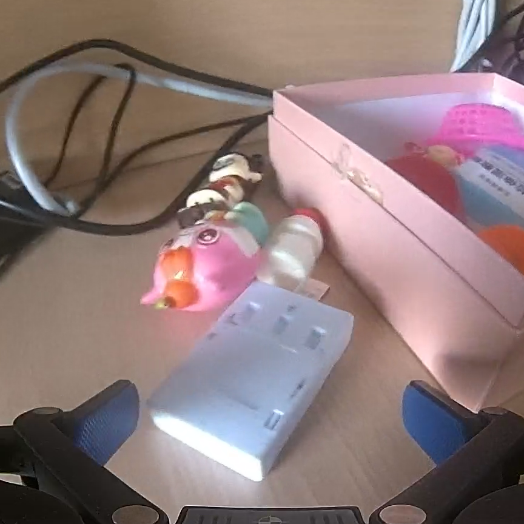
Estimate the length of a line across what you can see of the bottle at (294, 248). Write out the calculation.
Real size ≈ 2.4 cm
Edge pixels: (270, 236), (316, 259)
Apparent size = sqrt((316 - 270)^2 + (259 - 236)^2) = 51 px
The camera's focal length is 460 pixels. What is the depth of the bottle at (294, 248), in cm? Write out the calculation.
Distance = focal length * real size / apparent size = 460 * 2.4 / 51 = 21.6 cm
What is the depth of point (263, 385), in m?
0.16
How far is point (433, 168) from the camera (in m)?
0.22
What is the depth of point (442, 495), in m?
0.07
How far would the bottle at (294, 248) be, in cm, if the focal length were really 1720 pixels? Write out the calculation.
Distance = focal length * real size / apparent size = 1720 * 2.4 / 51 = 80.9 cm
